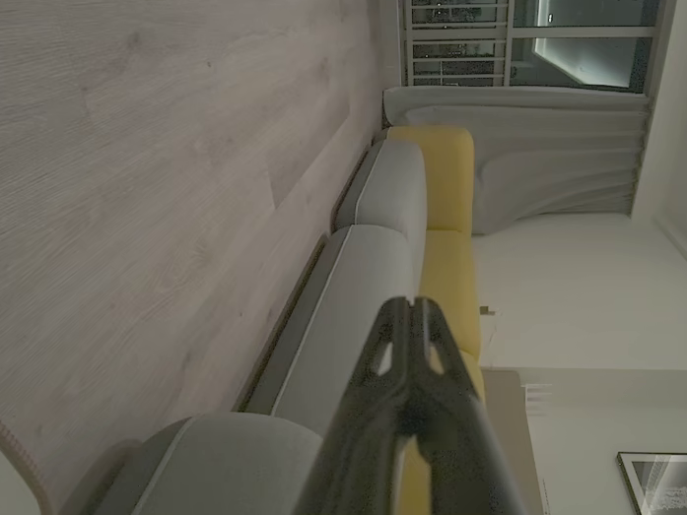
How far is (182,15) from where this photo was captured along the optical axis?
95.1cm

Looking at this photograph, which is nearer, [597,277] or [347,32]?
[347,32]

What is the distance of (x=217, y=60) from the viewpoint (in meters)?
1.09

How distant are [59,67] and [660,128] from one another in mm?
3917

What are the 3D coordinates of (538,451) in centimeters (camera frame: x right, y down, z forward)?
(94.2, 95.1, 224.0)

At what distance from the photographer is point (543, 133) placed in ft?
11.18

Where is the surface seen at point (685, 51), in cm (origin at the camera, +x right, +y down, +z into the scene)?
(244.4, -149.8, 309.0)

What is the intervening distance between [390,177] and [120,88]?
1.59 metres

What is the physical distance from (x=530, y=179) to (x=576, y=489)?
2.24 m

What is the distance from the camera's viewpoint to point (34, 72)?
0.64 metres

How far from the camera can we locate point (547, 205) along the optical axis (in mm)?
3588

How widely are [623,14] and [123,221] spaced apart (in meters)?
3.91

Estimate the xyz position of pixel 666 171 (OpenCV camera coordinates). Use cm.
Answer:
(255.7, -68.9, 347.8)

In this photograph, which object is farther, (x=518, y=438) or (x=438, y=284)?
(x=438, y=284)

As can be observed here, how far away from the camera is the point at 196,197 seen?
3.341 ft

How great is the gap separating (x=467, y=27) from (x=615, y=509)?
3212 mm

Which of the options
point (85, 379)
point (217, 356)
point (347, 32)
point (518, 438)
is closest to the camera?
point (85, 379)

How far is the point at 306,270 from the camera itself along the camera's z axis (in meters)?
1.72

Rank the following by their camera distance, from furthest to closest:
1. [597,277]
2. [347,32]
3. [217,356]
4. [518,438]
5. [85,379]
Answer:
[597,277], [347,32], [518,438], [217,356], [85,379]

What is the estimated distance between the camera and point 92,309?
740 mm

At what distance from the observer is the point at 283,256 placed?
1.50m

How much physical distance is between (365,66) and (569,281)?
1.85 m

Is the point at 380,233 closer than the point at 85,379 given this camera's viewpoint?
No
